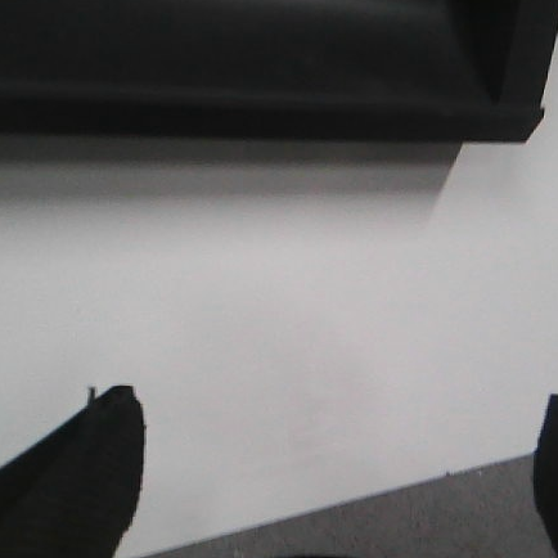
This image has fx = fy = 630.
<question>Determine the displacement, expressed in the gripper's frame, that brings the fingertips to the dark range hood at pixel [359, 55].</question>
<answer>Right 0.5 in, up 2.0 in, forward 11.2 in.</answer>
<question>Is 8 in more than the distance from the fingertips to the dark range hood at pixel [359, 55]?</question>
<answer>No.</answer>
